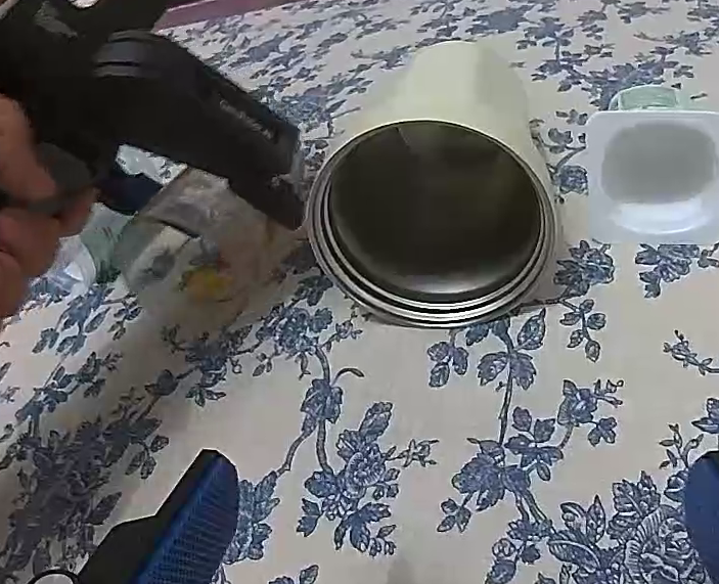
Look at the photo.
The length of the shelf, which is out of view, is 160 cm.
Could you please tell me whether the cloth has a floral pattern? Yes, the cloth has a floral pattern.
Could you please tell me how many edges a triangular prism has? A triangular prism has nine edges.
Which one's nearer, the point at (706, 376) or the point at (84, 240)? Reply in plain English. The point at (706, 376) is closer to the camera.
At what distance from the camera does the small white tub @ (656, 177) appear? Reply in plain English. Roughly 241 mm from the viewpoint.
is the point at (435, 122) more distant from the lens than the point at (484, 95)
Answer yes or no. no
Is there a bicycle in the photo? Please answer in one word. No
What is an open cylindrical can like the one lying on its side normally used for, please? Storing food or other goods.
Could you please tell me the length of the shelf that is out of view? The shelf is 160 cm long.
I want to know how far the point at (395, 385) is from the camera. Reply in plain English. 241 mm, roughly.
